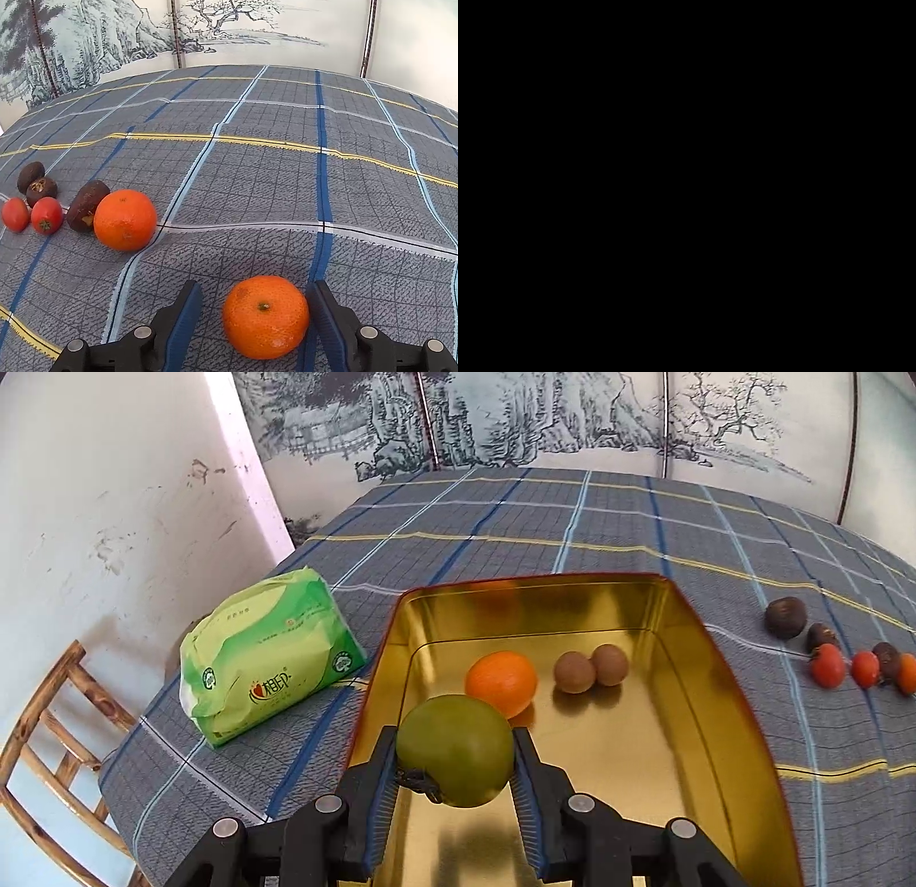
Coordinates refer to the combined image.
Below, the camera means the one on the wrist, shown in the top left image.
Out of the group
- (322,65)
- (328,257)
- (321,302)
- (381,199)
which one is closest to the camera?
(321,302)

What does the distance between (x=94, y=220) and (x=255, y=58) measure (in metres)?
0.58

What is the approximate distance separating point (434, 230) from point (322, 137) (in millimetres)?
141

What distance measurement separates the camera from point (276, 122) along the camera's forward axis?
256 mm

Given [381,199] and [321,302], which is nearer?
[321,302]

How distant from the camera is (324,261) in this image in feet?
0.41

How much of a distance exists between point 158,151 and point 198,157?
45mm

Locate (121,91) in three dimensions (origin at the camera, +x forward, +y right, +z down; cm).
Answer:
(42.5, -21.7, -19.5)

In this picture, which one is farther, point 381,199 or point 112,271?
point 381,199

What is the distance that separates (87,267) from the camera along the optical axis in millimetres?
137

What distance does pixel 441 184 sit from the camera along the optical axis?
0.17 meters

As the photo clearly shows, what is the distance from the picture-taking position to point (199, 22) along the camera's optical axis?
52.9cm

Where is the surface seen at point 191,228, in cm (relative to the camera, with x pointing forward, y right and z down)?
(15.5, -2.5, 2.7)

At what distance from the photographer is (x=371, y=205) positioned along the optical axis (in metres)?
0.16

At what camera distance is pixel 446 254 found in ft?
0.38

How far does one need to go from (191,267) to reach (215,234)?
1.02 inches

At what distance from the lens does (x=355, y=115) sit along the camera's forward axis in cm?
27.2

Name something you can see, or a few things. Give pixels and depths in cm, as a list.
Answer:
- dark brown fruit (84, 205): 14.5 cm
